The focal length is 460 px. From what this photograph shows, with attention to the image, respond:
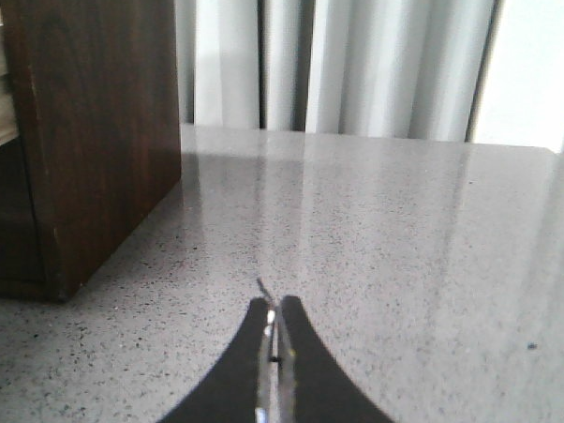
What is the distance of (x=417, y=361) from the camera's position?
27.1cm

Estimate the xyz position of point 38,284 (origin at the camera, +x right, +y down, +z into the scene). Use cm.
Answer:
(-16.1, 4.8, 30.5)

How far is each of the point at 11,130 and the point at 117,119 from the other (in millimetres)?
103

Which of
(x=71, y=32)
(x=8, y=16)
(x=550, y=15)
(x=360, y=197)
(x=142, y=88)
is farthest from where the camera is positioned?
(x=550, y=15)

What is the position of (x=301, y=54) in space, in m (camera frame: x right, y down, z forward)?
(0.029, -0.240, 0.703)

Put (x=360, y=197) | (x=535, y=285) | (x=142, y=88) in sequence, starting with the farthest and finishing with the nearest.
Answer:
(x=360, y=197) → (x=142, y=88) → (x=535, y=285)

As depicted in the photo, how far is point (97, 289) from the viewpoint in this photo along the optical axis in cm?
32.6

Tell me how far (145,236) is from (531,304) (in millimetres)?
306

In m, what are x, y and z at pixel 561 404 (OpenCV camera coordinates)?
(0.147, 0.101, 0.245)

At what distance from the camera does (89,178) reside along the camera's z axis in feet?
1.054

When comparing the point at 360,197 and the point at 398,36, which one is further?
the point at 398,36

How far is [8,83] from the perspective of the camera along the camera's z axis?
0.250m

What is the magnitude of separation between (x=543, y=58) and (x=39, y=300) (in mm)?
685

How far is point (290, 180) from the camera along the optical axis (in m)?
0.545

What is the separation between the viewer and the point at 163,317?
0.301m

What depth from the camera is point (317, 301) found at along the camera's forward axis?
323mm

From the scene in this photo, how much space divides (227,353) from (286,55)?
66.3 centimetres

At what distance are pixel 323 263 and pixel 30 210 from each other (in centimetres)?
21.2

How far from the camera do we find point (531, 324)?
306mm

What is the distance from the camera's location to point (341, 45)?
2.237 ft

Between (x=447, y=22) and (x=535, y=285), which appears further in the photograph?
(x=447, y=22)

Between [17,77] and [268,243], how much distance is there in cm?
22.4

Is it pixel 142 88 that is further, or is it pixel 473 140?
pixel 473 140
